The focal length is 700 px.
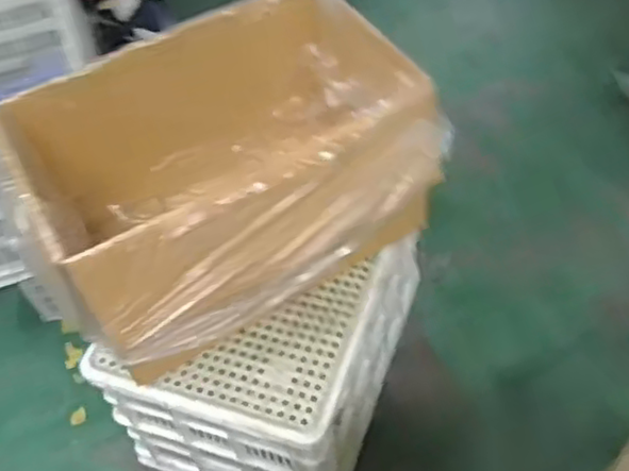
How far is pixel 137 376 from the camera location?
1.227 metres

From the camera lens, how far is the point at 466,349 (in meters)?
1.837

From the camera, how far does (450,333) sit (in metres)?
1.846

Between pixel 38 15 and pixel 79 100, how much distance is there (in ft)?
2.503

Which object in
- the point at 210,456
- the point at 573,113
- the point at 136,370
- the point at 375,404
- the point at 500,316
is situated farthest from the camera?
the point at 573,113

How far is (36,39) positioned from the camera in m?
1.898

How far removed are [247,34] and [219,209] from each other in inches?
19.26

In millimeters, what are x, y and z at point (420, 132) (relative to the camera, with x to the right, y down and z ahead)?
(176, -171, 1145)

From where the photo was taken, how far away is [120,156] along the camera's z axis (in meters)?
1.379

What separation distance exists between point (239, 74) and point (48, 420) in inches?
36.48

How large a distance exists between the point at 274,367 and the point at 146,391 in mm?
236

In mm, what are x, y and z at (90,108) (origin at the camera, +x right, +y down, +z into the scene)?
(-404, -230, 1292)

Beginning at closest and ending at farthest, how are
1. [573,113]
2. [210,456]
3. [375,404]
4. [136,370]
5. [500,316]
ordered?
[136,370] < [210,456] < [375,404] < [500,316] < [573,113]

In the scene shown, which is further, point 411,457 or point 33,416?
point 33,416

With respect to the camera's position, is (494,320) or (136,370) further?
(494,320)

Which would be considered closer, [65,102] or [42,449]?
[65,102]

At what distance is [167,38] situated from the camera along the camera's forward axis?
1.314m

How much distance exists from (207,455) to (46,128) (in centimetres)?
69.0

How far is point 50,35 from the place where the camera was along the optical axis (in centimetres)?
190.3

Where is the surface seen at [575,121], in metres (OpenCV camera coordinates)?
(0.817, -0.357, 2.143)

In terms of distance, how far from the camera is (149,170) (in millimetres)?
1428

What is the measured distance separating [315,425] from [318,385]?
68 millimetres

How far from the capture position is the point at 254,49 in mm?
1366
